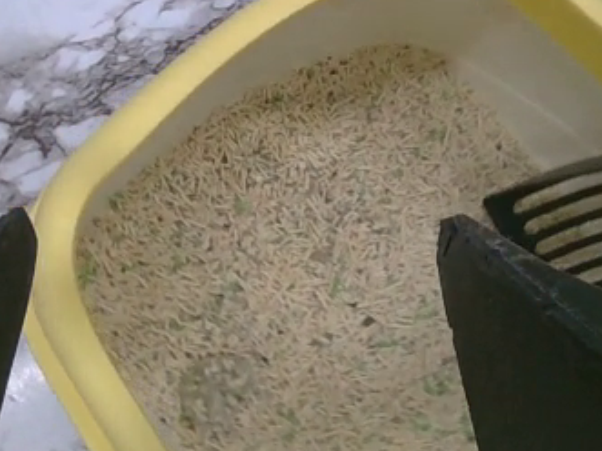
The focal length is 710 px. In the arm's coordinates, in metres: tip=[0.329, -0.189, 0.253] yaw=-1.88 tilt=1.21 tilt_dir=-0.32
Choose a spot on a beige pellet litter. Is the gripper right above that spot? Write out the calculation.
Beige pellet litter: pixel (257, 277)
Going straight down, the gripper lands at: (247, 323)
Error right in the image ≈ 0.005 m
Error up in the image ≈ 0.023 m
Image right, in the arm's axes = (cos(yaw), sin(yaw)) = (cos(-1.88), sin(-1.88)) = (-0.304, -0.953)
Image up, in the arm's axes = (-sin(yaw), cos(yaw)) = (0.953, -0.304)
Move = error right * image right + error up * image up = 0.005 * (-0.304, -0.953) + 0.023 * (0.953, -0.304) = (0.020, -0.012) m
New position = tip + move = (0.329, -0.189) + (0.020, -0.012) = (0.349, -0.201) m
Length of the move = sqrt(0.020^2 + (-0.012)^2) = 0.023 m
Lined up (within 0.02 m)? 0.023 >= 0.02, so no
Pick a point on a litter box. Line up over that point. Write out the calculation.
Litter box: pixel (451, 13)
Going straight down, the gripper lands at: (247, 323)
Error right in the image ≈ 0.099 m
Error up in the image ≈ 0.140 m
Image right, in the arm's axes = (cos(yaw), sin(yaw)) = (cos(-1.88), sin(-1.88)) = (-0.304, -0.953)
Image up, in the arm's axes = (-sin(yaw), cos(yaw)) = (0.953, -0.304)
Move = error right * image right + error up * image up = 0.099 * (-0.304, -0.953) + 0.140 * (0.953, -0.304) = (0.103, -0.137) m
New position = tip + move = (0.329, -0.189) + (0.103, -0.137) = (0.432, -0.326) m
Length of the move = sqrt(0.103^2 + (-0.137)^2) = 0.171 m
Lined up to begin with (within 0.02 m)? 0.171 >= 0.02, so no
